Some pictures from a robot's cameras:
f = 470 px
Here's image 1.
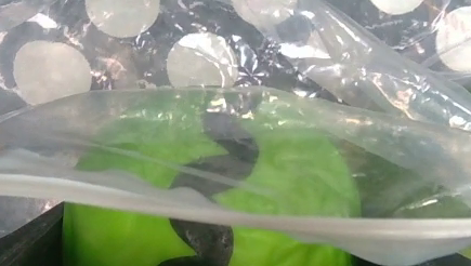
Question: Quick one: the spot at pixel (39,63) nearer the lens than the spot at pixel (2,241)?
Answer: nope

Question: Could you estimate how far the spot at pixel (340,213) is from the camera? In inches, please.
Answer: 4.1 in.

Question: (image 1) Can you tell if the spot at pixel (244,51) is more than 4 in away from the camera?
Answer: yep

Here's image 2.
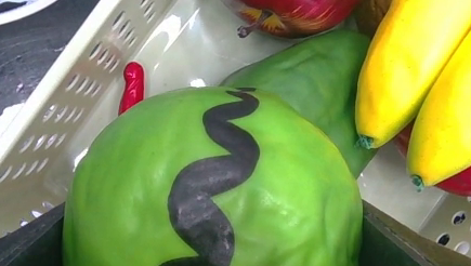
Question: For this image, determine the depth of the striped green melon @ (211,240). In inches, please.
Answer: The striped green melon @ (211,240) sits about 3.7 in away.

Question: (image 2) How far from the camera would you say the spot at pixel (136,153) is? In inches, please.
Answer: The depth is 4.0 in.

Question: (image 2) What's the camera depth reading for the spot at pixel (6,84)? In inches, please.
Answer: The spot at pixel (6,84) sits about 9.5 in away.

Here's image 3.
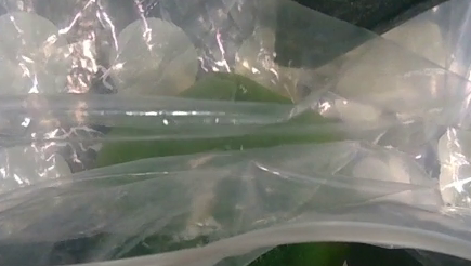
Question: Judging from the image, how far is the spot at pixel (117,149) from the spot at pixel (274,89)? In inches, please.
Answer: Close to 2.1 in.

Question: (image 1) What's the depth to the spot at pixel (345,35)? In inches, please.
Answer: Estimated at 8.0 in.

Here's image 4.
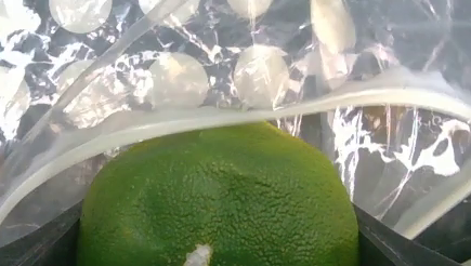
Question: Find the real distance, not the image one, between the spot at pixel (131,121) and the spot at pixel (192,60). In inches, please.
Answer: I'd say 1.6 in.

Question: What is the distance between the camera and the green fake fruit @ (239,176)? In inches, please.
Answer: It's 4.0 in away.

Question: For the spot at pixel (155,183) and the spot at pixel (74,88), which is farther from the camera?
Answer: The spot at pixel (74,88), it's more distant.

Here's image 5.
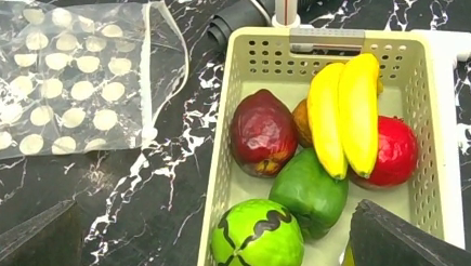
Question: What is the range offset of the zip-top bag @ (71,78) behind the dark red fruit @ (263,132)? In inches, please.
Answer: Around 5.7 in, I think.

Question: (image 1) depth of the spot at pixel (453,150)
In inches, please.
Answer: About 8.0 in.

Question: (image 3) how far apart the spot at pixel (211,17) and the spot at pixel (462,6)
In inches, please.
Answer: That's roughly 3.3 in.

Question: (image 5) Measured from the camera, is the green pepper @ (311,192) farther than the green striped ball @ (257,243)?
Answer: yep

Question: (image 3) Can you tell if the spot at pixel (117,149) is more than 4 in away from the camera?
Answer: yep

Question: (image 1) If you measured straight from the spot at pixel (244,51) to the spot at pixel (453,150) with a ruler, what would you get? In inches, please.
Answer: roughly 3.9 in

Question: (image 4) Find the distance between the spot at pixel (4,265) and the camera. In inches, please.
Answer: Approximately 3.5 in.

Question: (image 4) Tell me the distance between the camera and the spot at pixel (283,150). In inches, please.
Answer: I'd estimate 4.3 in.

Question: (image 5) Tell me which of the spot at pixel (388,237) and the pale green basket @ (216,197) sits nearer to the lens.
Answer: Looks like the spot at pixel (388,237).

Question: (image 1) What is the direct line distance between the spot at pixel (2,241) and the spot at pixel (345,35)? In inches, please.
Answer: I'd say 6.1 in.

